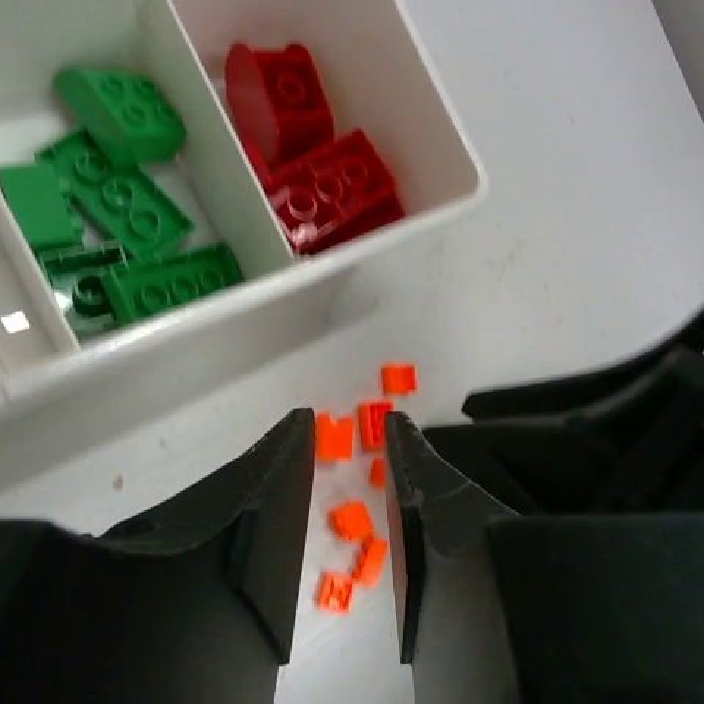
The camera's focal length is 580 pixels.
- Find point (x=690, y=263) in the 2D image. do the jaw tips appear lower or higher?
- Lower
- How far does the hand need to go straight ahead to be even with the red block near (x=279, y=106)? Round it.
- Approx. 18 centimeters
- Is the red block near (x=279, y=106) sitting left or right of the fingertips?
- Left
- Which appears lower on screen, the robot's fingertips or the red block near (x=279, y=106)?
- The robot's fingertips
